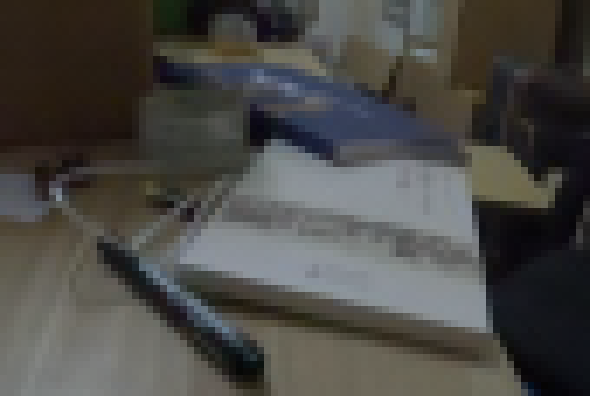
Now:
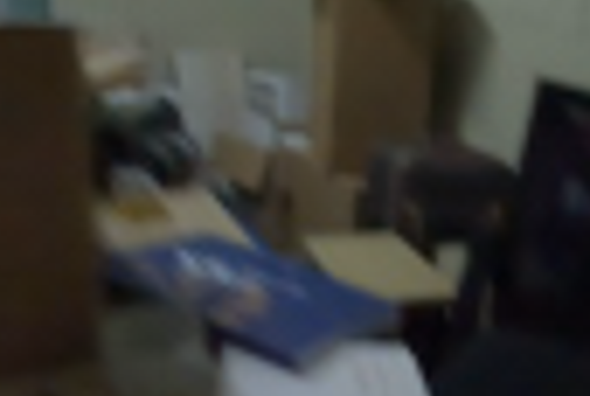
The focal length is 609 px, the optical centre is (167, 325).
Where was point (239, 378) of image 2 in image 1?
[273, 158]
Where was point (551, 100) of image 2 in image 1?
out of view
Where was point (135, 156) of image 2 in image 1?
[237, 5]
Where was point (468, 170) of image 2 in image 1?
[582, 95]
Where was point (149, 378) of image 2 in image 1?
[177, 141]
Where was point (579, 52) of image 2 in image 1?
out of view
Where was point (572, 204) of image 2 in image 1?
out of view
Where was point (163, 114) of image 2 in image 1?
out of view
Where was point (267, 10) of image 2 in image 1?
out of view
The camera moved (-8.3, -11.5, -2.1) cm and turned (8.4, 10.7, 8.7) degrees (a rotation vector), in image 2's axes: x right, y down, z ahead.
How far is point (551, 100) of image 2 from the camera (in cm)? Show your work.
Match in image 1: out of view, so can't triangulate
Estimated depth: about 105.0 cm
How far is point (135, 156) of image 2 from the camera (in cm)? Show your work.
Match in image 1: (237, 5)
Lens distortion: too large to triangulate
Estimated depth: about 112.7 cm
